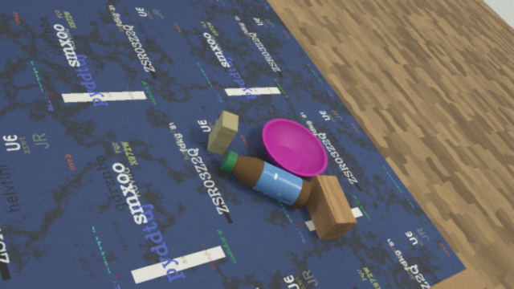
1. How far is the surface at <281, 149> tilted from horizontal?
Approx. 1°
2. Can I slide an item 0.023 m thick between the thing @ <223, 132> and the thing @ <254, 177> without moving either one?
Nope
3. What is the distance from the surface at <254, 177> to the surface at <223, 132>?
Approx. 0.078 m
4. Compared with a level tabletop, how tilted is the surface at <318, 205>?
Approx. 90°
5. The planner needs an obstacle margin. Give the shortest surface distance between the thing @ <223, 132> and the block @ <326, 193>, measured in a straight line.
Approx. 0.138 m
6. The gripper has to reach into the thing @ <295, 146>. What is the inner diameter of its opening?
Approx. 0.110 m
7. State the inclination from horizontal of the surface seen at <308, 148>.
Approx. 43°
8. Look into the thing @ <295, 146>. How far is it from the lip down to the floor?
Approx. 0.030 m
